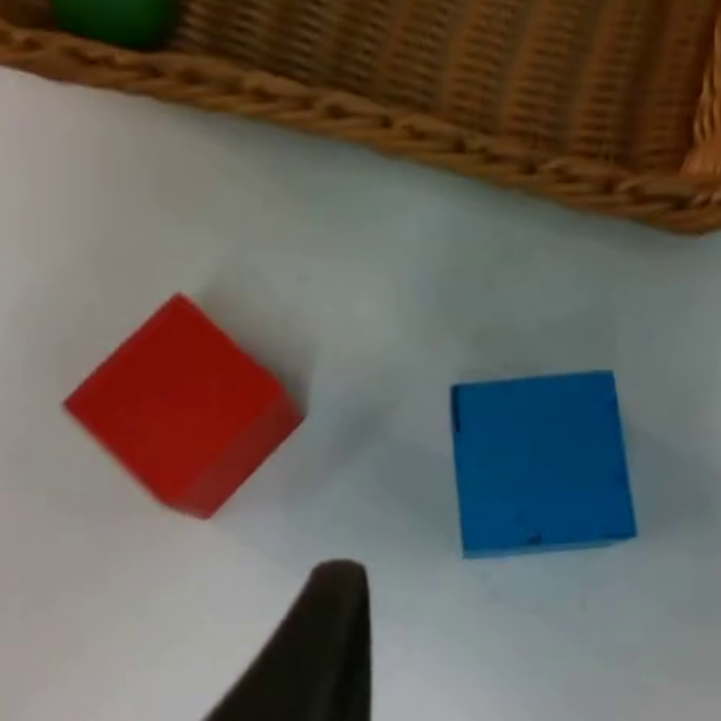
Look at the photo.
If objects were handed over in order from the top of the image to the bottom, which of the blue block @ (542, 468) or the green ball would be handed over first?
The green ball
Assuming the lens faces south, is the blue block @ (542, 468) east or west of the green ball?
West
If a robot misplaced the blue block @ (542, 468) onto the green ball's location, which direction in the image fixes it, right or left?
Right
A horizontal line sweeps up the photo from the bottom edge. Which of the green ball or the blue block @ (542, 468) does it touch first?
The blue block
